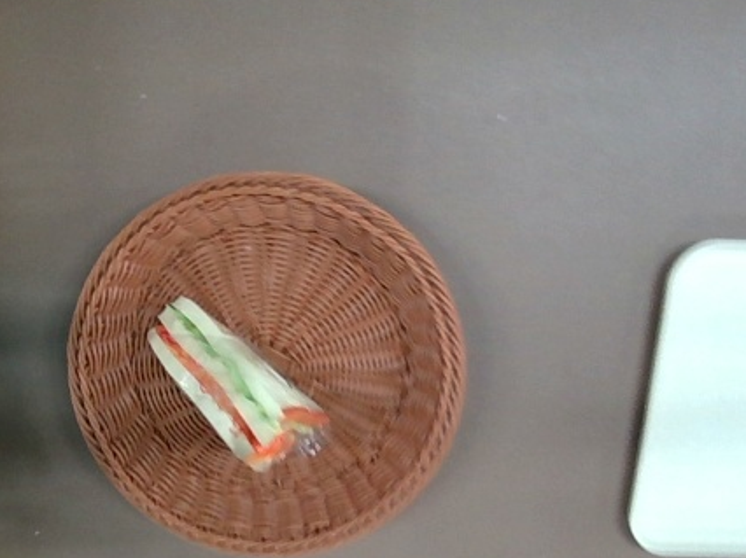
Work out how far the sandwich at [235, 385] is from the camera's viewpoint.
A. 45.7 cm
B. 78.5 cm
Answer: A. 45.7 cm
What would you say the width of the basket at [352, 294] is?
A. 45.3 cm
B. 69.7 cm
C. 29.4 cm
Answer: C. 29.4 cm
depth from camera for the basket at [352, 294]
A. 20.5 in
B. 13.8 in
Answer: A. 20.5 in
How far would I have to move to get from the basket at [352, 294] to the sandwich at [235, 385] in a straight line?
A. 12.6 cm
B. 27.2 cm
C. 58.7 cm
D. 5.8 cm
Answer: A. 12.6 cm
